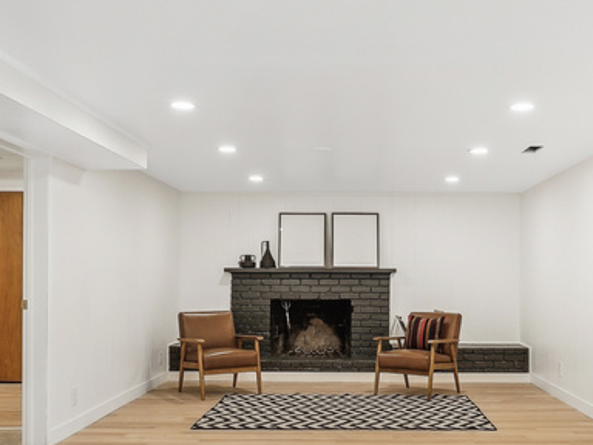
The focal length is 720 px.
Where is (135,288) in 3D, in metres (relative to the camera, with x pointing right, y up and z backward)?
(-1.56, -0.66, -7.19)

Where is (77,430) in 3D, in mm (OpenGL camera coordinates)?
(-1675, -1624, -5635)

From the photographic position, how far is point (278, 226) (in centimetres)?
878

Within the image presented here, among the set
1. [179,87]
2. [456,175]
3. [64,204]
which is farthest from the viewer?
[456,175]

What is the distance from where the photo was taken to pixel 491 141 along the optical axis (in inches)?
213

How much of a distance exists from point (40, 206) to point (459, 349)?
484 cm

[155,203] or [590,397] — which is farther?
[155,203]

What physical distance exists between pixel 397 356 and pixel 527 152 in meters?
2.56

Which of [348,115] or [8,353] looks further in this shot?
[8,353]

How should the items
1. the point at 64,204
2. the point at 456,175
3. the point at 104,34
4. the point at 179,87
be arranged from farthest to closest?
the point at 456,175 → the point at 64,204 → the point at 179,87 → the point at 104,34

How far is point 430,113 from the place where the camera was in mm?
4543

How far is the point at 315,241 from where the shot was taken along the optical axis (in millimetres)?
8724

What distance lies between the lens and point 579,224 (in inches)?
250

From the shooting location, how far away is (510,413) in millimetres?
6154

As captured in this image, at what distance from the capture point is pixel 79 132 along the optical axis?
15.0 feet

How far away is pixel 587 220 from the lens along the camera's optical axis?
242 inches

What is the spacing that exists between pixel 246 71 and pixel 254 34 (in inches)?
21.8

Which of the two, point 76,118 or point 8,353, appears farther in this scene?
point 8,353

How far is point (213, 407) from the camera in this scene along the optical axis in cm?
661

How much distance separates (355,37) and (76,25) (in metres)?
1.17

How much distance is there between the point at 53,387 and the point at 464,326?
5002 mm

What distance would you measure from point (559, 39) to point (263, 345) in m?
6.10

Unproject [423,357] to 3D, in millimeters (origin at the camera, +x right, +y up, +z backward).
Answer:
(1306, -1379, -7144)
